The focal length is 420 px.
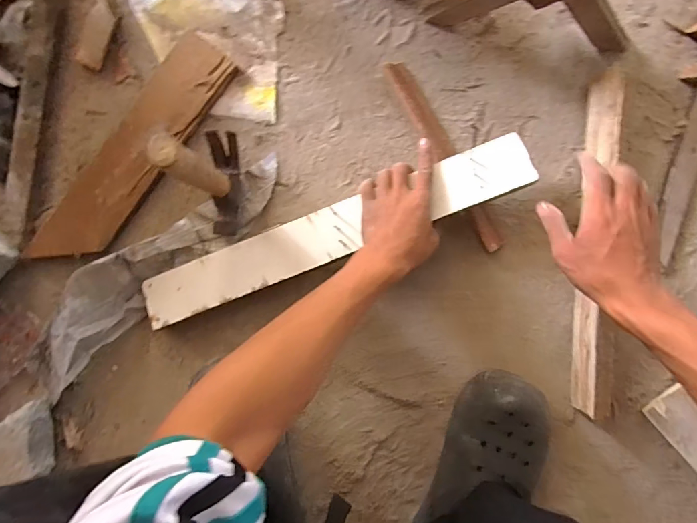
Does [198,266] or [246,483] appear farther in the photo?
[198,266]

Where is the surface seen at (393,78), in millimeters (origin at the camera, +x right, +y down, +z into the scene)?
(59, -233, 531)

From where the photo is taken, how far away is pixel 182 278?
554 mm

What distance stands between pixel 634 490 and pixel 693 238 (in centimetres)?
33.4

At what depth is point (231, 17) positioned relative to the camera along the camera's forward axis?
1.889 feet

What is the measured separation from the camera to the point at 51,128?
1.924ft

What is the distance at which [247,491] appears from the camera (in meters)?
0.242

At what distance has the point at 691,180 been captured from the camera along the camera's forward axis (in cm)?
51.1

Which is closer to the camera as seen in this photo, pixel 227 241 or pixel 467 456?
pixel 467 456

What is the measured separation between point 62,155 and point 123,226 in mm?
132

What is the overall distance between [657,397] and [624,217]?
29.4 cm

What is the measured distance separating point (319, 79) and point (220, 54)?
13.4 centimetres

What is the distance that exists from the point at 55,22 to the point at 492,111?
591 mm

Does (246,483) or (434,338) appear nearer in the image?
(246,483)

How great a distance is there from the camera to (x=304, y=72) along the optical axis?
0.568 meters

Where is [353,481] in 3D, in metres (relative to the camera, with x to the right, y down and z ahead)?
(0.008, 0.288, 0.551)

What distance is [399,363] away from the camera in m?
0.551

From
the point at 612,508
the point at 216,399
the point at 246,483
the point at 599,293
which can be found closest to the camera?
the point at 246,483

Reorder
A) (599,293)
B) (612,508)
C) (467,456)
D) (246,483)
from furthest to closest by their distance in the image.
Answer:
(612,508), (467,456), (599,293), (246,483)

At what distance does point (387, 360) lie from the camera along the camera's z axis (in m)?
0.552

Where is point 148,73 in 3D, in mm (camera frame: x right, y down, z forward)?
(-271, -257, 588)

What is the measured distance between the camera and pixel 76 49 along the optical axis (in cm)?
58.4

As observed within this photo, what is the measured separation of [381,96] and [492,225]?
8.89 inches
